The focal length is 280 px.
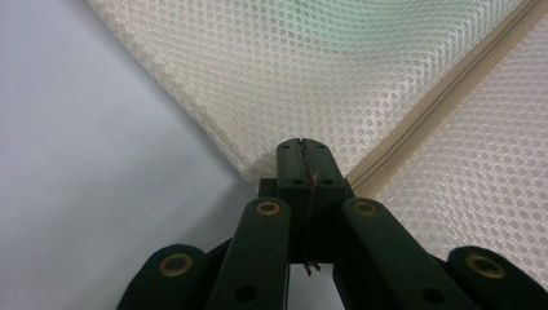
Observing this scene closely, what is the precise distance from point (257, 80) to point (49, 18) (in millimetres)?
103

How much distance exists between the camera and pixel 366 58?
12.6 cm

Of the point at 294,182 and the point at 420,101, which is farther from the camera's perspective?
the point at 420,101

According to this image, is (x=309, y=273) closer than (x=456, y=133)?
Yes

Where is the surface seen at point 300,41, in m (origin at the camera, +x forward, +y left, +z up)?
(0.123, -0.012, 0.050)

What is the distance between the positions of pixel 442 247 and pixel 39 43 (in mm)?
183

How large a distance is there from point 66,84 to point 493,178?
0.18 meters

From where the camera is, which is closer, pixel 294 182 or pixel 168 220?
pixel 294 182

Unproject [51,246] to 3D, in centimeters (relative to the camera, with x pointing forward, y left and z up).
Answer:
(9.7, 7.8, -3.2)

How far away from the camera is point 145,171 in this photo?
109 mm

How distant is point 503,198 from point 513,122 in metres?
0.04

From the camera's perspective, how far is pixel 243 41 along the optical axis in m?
0.12

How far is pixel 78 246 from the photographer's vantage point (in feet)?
0.32

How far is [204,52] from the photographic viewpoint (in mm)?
125

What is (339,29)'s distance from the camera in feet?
0.43

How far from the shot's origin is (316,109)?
10.8 centimetres

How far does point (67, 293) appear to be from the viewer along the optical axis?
0.09 m

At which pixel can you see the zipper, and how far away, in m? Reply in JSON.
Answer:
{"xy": [438, 102], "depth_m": 0.122}

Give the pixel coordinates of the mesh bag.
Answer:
(323, 78)
